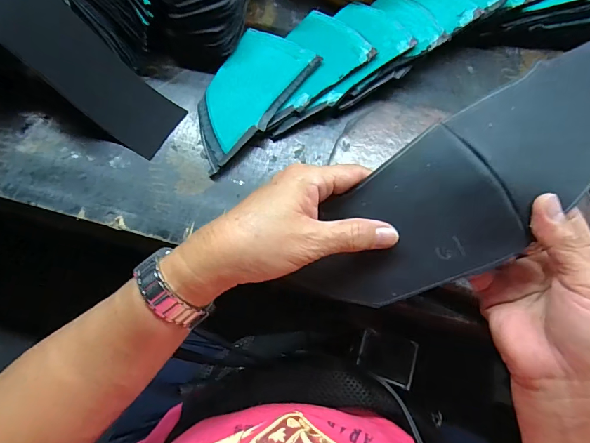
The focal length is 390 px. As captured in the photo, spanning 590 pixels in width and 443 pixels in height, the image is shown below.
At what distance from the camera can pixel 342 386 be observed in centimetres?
35.5

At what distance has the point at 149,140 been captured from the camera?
0.387m

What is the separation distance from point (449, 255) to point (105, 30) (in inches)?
14.45

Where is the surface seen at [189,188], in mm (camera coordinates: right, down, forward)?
(-102, -32, 374)

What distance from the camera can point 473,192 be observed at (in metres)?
0.246

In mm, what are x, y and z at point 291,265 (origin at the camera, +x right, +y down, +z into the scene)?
(-2, 27, 239)

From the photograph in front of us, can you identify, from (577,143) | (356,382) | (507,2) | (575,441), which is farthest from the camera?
(507,2)

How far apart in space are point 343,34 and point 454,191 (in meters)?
0.236

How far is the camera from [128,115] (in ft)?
1.276

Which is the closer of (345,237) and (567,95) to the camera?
(345,237)

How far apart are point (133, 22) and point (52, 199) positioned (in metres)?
0.188

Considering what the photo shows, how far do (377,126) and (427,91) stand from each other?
8.0 centimetres

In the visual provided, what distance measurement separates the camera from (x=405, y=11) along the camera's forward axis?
0.404m

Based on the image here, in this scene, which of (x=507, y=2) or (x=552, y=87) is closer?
(x=552, y=87)

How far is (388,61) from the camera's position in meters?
0.388

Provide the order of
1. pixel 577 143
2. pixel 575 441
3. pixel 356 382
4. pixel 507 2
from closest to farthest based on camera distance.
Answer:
pixel 575 441 → pixel 577 143 → pixel 356 382 → pixel 507 2

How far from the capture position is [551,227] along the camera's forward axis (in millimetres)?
240

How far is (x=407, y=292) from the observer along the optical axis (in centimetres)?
26.8

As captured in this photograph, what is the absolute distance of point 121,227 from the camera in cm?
36.1

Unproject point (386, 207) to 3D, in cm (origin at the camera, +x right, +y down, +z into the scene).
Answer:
(6.1, -1.0, 26.6)

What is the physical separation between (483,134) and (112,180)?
0.319 metres

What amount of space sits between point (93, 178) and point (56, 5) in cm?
15.8

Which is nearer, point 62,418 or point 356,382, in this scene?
point 62,418
